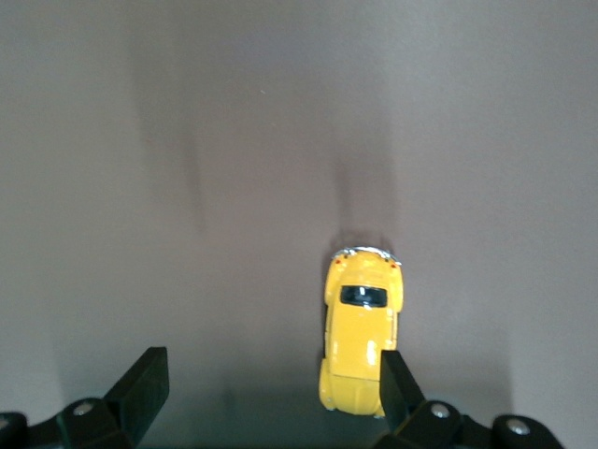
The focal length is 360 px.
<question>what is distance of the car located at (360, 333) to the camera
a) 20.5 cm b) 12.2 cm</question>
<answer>a</answer>
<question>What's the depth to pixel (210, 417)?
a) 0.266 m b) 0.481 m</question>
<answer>a</answer>
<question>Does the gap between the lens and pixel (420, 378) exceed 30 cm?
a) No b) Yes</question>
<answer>a</answer>
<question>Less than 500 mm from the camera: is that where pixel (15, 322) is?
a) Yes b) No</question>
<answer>a</answer>
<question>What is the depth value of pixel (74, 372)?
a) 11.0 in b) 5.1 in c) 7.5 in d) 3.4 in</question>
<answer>a</answer>
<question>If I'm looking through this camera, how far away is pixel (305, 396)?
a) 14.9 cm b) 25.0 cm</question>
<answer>b</answer>
